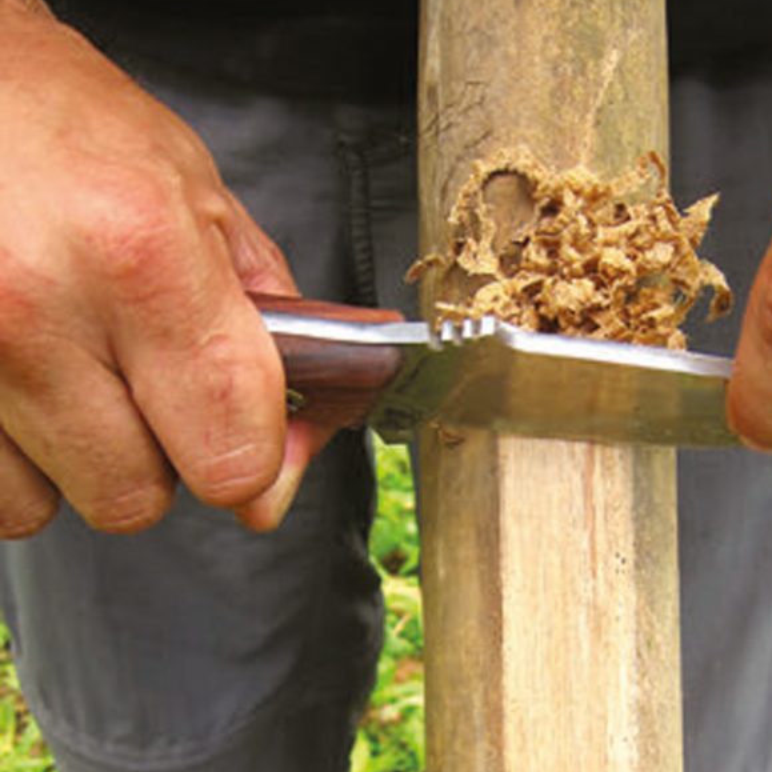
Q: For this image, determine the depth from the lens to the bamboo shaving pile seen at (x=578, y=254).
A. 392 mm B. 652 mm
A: B. 652 mm
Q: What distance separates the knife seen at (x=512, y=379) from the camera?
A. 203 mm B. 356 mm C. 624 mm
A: C. 624 mm
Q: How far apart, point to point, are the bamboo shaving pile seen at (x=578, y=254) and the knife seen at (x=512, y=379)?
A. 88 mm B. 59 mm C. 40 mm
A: B. 59 mm
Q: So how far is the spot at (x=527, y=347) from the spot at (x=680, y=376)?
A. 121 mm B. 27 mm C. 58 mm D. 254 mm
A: C. 58 mm
